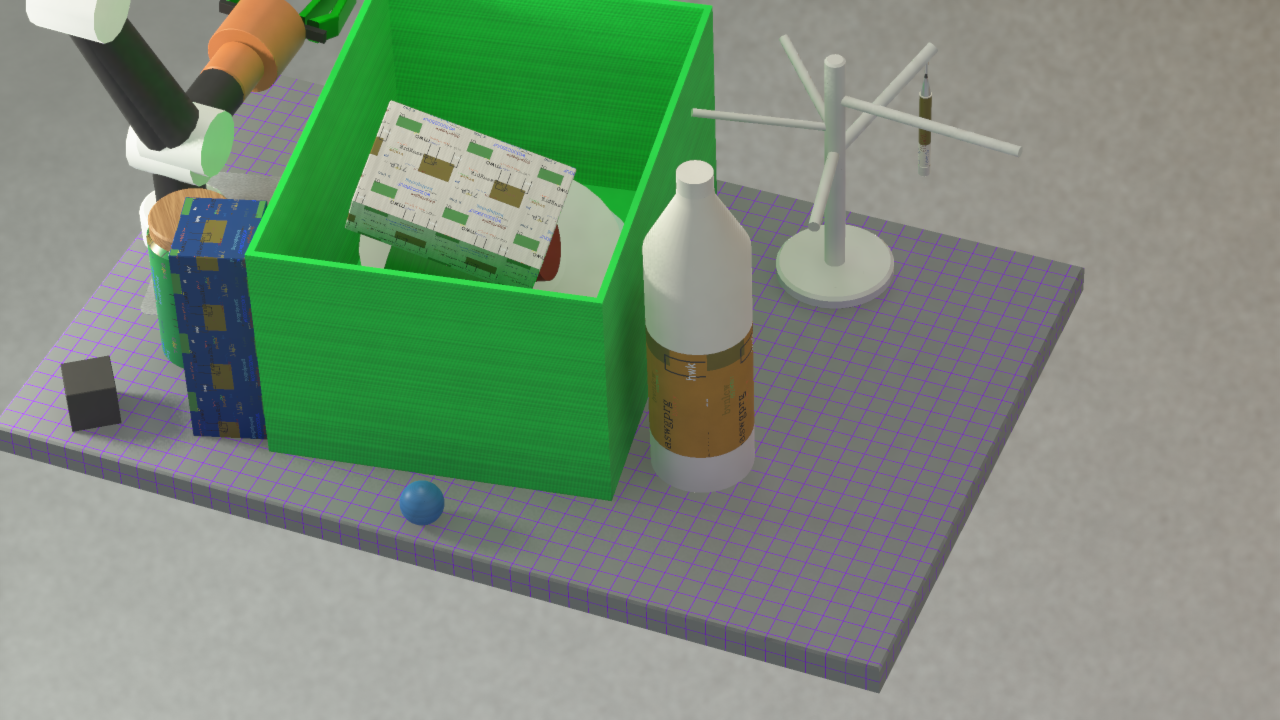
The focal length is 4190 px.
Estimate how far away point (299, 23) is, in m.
3.78
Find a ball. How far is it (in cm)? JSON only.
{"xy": [422, 502], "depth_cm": 346.0}
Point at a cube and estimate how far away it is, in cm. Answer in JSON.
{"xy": [91, 393], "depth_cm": 355.9}
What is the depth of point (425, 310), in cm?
340.4
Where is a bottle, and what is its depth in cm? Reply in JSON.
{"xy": [699, 338], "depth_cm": 338.8}
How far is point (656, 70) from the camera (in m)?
3.69
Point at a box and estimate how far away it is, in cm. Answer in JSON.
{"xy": [459, 197], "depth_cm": 341.5}
